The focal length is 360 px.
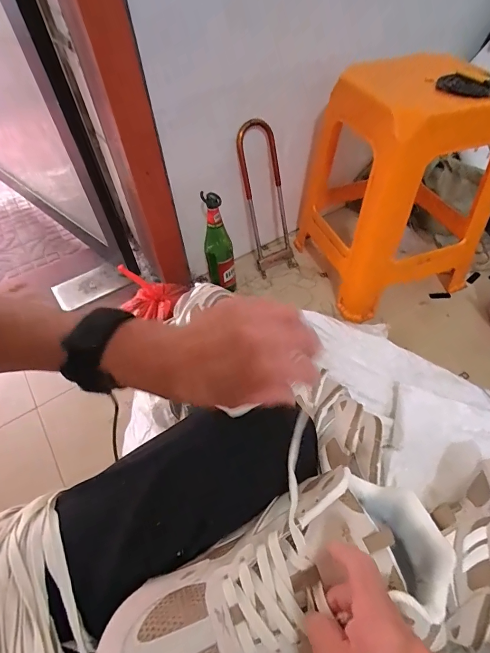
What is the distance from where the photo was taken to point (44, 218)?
1.19 meters

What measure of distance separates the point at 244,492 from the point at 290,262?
0.77 meters

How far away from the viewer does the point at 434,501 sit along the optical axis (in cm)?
61.0

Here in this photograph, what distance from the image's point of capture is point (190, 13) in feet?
1.61

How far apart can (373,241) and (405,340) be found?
35.5 cm

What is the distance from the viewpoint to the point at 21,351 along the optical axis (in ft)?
0.76

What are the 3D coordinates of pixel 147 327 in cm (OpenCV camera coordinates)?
(-6.5, 0.1, 24.3)

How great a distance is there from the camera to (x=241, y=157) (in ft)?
2.82

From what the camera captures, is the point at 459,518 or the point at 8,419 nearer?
the point at 459,518

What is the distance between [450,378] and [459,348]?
24.6 centimetres

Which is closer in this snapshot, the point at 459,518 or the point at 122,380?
the point at 122,380

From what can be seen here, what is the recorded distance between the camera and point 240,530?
30.6cm

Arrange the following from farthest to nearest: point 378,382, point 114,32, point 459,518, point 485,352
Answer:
point 485,352 → point 378,382 → point 459,518 → point 114,32

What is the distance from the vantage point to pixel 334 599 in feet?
0.81

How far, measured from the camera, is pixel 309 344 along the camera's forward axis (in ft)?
0.85

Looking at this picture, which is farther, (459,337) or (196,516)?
(459,337)

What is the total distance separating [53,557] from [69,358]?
197mm

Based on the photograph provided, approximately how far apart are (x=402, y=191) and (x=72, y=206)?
113.0 centimetres

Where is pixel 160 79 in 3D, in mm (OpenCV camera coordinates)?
(-151, -443, 648)

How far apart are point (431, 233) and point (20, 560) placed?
1145mm

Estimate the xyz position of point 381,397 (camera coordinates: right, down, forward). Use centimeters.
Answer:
(27.4, 14.3, 71.0)

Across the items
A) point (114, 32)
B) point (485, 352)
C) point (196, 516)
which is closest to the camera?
point (196, 516)

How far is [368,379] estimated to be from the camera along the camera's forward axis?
0.72 metres
